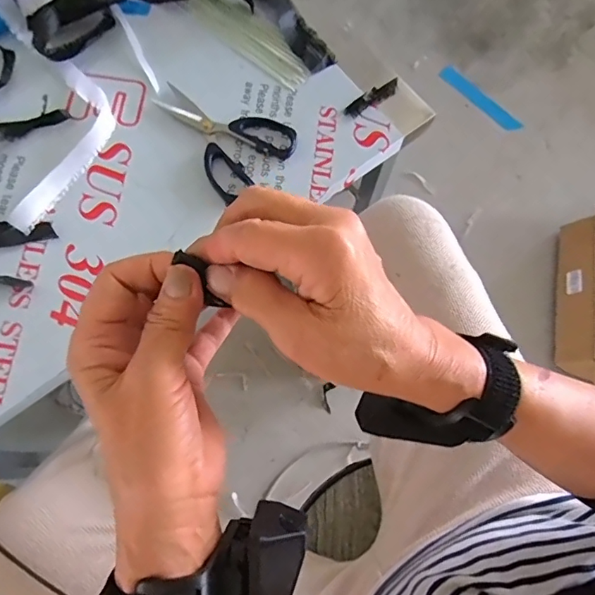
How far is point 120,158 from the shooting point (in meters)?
0.591

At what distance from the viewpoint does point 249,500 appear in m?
0.884

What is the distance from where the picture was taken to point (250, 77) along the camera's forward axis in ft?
2.088

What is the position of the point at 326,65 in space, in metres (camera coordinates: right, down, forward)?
(0.037, -0.304, 0.645)

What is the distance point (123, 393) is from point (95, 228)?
0.395 metres

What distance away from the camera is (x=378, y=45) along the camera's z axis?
1248 millimetres

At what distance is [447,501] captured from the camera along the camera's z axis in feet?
1.360

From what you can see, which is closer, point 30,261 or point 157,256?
point 157,256

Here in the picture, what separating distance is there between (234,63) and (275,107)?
3.50 inches

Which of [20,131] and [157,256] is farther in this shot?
[20,131]

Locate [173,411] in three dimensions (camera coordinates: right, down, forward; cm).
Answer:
(-5.8, 5.3, 22.5)

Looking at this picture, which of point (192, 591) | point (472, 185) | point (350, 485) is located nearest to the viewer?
point (192, 591)

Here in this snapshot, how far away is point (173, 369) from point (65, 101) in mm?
527

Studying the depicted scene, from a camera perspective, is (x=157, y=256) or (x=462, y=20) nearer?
(x=157, y=256)

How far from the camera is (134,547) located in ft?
0.705

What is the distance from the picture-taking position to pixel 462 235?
3.529 feet

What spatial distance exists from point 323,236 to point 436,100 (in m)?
1.124

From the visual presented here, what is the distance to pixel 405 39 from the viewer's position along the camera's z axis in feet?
4.148

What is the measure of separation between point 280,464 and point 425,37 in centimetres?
108.4

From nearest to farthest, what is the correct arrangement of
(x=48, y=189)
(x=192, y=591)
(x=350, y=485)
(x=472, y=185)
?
(x=192, y=591)
(x=350, y=485)
(x=48, y=189)
(x=472, y=185)

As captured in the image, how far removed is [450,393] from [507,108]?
112.0 centimetres

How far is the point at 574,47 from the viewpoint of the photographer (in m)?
1.238

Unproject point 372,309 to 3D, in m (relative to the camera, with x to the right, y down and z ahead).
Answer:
(0.035, 0.006, 0.226)
